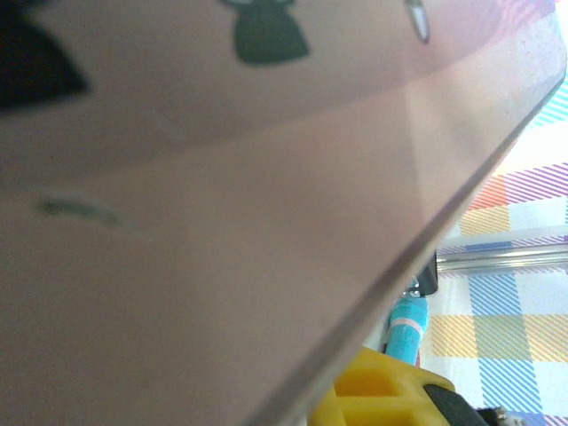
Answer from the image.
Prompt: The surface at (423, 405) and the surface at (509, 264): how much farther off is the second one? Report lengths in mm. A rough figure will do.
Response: 679mm

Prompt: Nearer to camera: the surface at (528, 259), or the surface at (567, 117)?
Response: the surface at (567, 117)

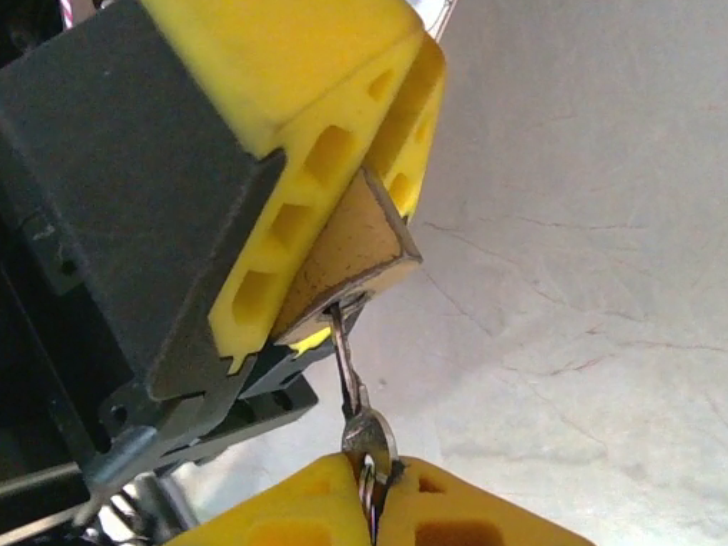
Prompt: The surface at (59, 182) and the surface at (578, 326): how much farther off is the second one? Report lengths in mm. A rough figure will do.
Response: 92mm

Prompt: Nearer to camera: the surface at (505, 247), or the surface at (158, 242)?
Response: the surface at (158, 242)

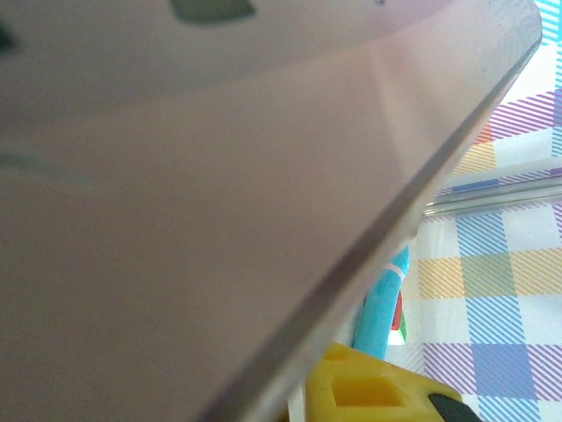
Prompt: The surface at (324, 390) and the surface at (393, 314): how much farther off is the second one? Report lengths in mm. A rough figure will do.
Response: 339mm

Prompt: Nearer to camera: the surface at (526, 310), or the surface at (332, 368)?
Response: the surface at (332, 368)

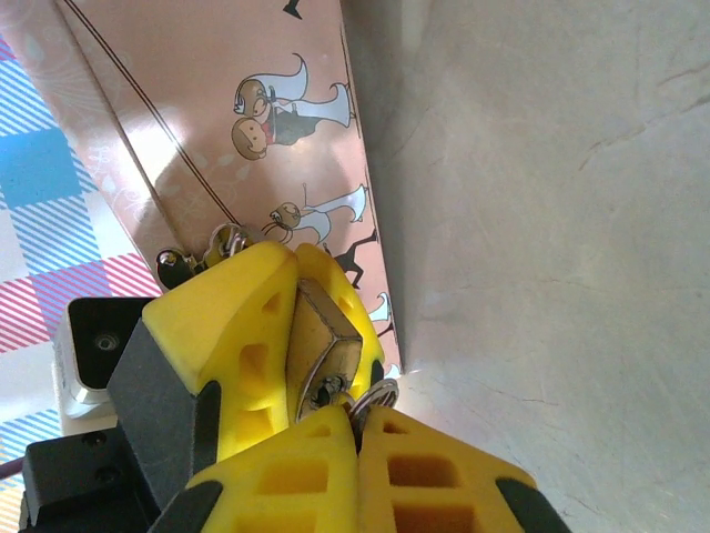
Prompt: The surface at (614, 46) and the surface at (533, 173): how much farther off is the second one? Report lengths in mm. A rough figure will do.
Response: 27mm

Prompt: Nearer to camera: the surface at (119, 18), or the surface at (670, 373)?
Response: the surface at (670, 373)

